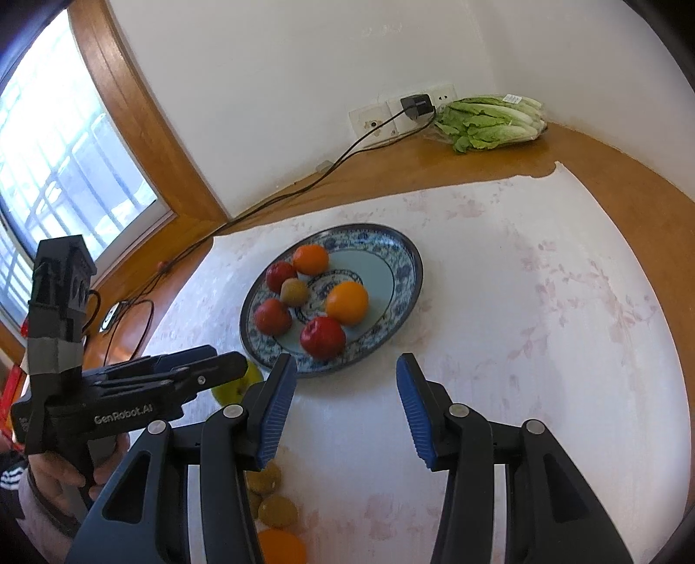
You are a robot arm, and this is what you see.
The spot at x=302, y=361 has a depth from the camera of 202 millimeters.
The estimated depth of the spot at x=499, y=88 from the camera is 451 millimeters.
From the viewpoint of this photo, the spot at x=378, y=115 is 476 millimeters away.
The z-distance from the camera to the spot at x=373, y=207 is 340 millimeters.
